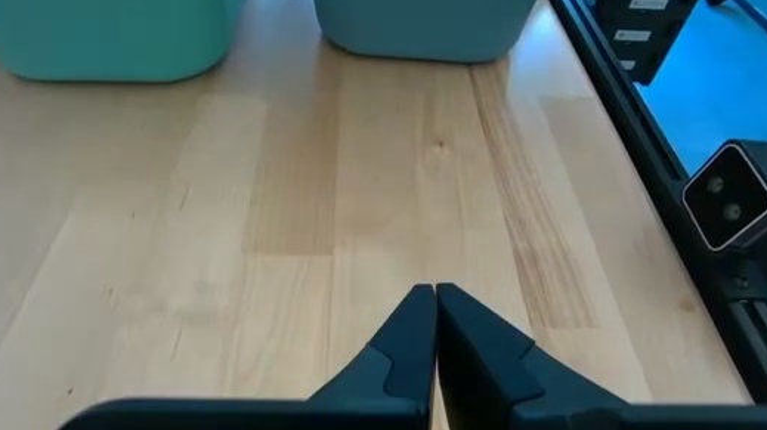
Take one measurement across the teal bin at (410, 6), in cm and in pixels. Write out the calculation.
True span ≈ 15.2 cm
Opposite edges: (315, 5), (532, 5)
Span in pixels = 532 − 315 = 217 px
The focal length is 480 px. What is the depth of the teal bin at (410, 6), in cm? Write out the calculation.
Distance = focal length × true span ÷ span in pixels = 480 × 15.2 ÷ 217 = 33.6 cm
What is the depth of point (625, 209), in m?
0.28
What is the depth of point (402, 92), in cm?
33.9
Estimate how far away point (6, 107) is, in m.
0.30
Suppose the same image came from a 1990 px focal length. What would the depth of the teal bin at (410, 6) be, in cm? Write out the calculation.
Distance = focal length × true span ÷ span in pixels = 1990 × 15.2 ÷ 217 = 139.4 cm
